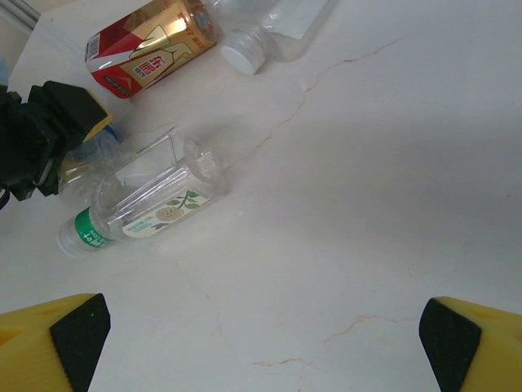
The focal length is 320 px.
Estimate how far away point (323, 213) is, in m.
0.24
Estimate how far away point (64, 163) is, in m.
0.32
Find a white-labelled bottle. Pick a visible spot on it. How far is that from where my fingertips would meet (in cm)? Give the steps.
Where the fingertips would meet: pixel (263, 310), depth ≈ 9.4 cm
White-labelled bottle: pixel (173, 179), depth ≈ 25.1 cm
Ahead = object depth - fingertip depth = 25.1 - 9.4 = 15.7 cm
Right of the fingertips ≈ -6.9 cm
Down from the fingertips ≈ -4.7 cm
Total distance = √(ahead² + right² + down²) = √(15.7² + (-6.9)² + (-4.7)²) = 17.8 cm
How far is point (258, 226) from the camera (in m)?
0.26
